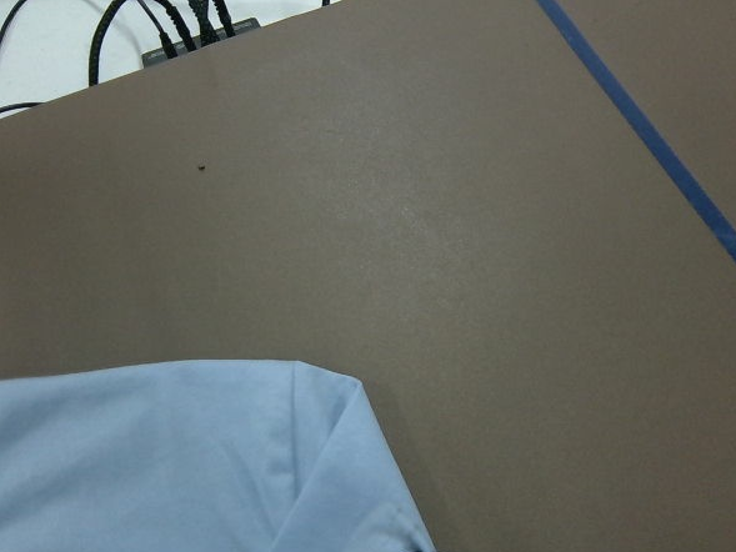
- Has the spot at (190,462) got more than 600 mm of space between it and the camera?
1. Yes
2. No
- 2
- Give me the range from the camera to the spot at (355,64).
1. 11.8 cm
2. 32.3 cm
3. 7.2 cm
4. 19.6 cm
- 2
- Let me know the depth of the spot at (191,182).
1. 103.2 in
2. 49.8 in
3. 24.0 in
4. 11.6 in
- 4
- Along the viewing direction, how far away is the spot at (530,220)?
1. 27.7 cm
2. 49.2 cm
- 1
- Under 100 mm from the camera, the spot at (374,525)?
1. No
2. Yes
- 1
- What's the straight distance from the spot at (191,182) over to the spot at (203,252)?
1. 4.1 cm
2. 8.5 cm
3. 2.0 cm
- 1
